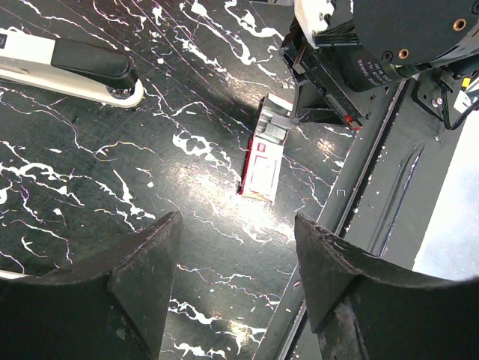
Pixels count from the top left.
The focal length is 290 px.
What's the distance from my viewpoint to the stapler?
a: 24.2cm
b: 39.5cm
=> a
How far should the hand move laterally to line up with the stapler?
a: left: 14.4cm
b: right: 14.4cm
=> a
